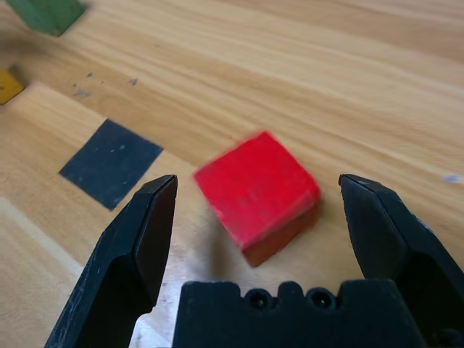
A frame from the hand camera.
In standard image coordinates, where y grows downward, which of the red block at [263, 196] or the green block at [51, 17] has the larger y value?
the red block
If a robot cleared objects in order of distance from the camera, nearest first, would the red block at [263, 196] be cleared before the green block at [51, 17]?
yes
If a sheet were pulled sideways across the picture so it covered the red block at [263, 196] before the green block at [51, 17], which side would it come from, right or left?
right
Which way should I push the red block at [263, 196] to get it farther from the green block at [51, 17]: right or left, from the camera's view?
right
